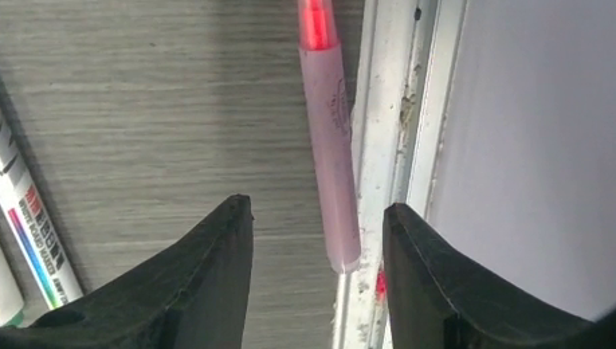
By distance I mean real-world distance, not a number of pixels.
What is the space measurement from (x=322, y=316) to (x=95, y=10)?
13.4 cm

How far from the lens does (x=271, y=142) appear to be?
174 millimetres

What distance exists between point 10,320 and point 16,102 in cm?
7.7

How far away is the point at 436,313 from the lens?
0.078m

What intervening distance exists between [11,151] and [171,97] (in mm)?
45

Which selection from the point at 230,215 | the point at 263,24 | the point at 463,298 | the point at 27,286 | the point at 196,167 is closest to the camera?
the point at 463,298

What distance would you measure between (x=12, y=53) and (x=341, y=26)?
8.6cm

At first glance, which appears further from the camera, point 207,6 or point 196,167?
point 196,167

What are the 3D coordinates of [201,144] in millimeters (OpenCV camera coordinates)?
(-31, -9, 172)

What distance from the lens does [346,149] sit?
0.171 meters

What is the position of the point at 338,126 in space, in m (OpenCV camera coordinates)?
(0.009, -0.014, 0.164)

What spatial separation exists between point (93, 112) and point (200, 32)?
0.039 m

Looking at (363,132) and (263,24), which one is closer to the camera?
(263,24)

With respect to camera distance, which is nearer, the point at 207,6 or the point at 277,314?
the point at 207,6

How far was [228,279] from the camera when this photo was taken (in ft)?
0.366

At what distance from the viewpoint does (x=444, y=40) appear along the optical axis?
0.602 feet

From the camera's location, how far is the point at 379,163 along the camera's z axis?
0.204 metres

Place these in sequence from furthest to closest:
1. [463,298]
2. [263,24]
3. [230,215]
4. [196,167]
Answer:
[196,167]
[263,24]
[230,215]
[463,298]

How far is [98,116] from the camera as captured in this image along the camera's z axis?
0.535 feet

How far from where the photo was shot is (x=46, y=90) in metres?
0.157

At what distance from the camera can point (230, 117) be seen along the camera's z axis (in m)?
0.168

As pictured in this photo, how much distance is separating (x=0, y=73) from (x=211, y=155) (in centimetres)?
6.0

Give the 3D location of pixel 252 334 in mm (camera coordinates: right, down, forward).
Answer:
(-20, 60, 223)
